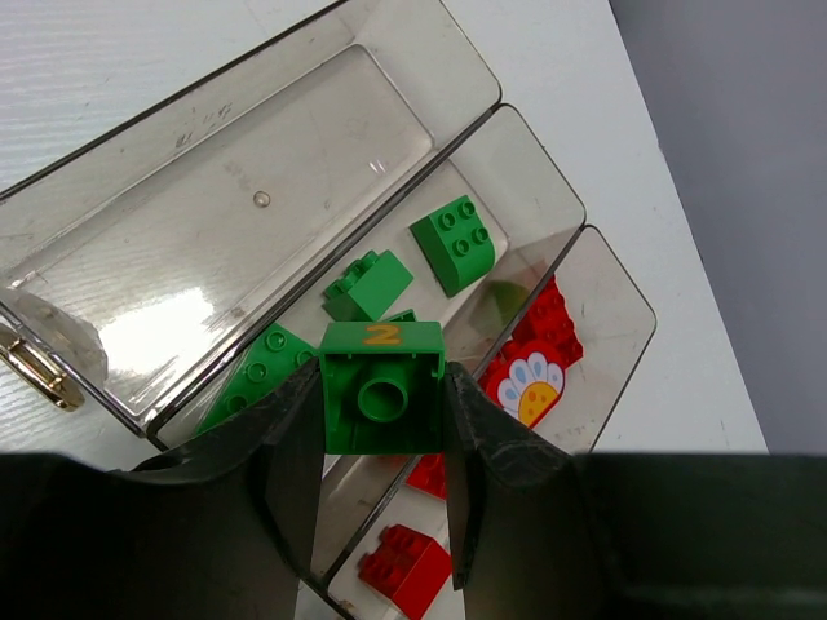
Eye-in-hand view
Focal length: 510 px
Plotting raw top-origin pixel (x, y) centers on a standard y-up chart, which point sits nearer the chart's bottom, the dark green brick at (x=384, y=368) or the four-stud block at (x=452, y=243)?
the four-stud block
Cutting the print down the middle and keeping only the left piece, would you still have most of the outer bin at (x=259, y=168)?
yes
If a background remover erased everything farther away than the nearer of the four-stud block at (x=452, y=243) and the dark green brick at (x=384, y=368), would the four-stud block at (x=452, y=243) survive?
no
